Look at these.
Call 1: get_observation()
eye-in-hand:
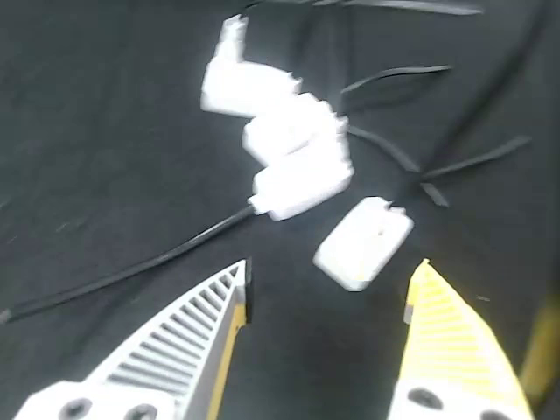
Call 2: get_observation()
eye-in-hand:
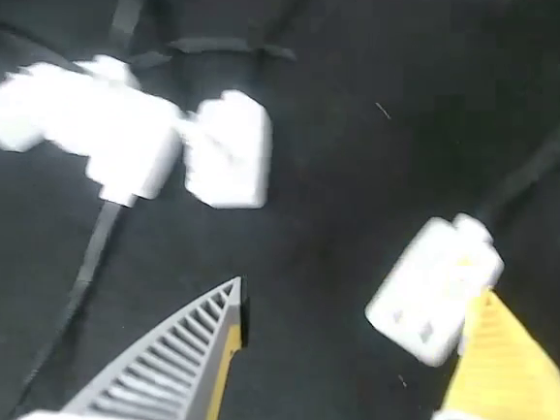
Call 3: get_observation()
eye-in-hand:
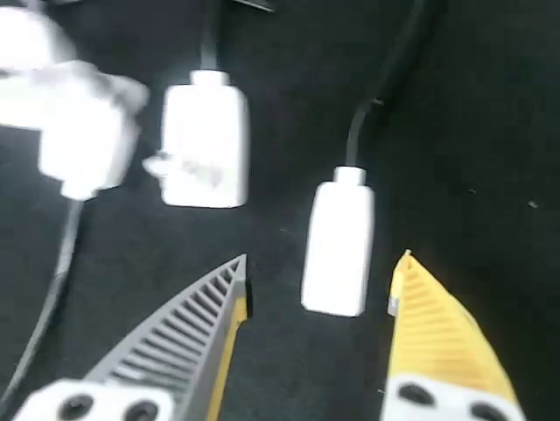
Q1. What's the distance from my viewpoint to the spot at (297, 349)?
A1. 0.177 metres

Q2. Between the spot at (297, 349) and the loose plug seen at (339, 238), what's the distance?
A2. 0.062 metres

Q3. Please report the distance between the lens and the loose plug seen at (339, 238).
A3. 0.144 metres

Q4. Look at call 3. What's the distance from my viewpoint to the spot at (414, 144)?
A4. 0.170 metres

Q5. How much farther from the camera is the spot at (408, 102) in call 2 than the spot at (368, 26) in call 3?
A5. 0.030 metres

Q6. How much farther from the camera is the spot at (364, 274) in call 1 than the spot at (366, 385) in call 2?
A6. 0.027 metres

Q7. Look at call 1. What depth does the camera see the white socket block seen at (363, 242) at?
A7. 0.203 metres

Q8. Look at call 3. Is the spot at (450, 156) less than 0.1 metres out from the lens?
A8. No

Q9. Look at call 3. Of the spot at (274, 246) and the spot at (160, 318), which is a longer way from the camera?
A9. The spot at (274, 246)

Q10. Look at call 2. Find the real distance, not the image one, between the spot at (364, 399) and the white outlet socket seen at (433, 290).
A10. 0.050 metres

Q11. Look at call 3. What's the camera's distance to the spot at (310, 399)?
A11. 0.177 metres

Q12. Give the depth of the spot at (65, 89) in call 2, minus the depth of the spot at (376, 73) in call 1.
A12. -0.090 metres

